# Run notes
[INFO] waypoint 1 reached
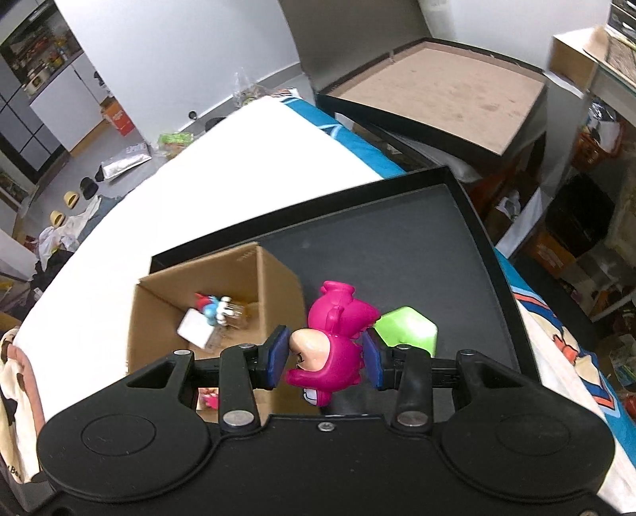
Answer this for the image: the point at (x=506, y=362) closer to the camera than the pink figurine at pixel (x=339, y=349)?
no
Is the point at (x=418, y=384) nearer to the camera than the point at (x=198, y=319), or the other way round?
point at (x=418, y=384)
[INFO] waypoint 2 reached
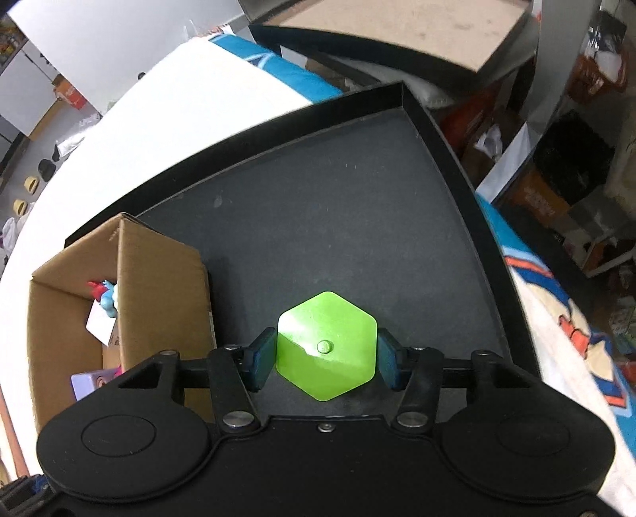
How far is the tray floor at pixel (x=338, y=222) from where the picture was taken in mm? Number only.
222
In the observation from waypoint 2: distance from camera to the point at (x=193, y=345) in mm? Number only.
164
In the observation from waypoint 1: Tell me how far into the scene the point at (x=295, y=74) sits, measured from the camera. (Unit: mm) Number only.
1379
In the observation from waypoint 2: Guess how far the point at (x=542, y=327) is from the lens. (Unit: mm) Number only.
169
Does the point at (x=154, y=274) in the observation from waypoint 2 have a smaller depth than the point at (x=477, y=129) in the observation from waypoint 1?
yes
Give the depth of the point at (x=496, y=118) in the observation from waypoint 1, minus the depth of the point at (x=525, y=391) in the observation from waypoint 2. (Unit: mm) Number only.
338
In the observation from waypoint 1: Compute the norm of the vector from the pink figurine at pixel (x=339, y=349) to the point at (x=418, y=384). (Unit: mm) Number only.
60
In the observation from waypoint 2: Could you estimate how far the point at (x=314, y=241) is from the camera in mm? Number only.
221
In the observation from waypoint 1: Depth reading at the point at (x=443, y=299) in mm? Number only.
285
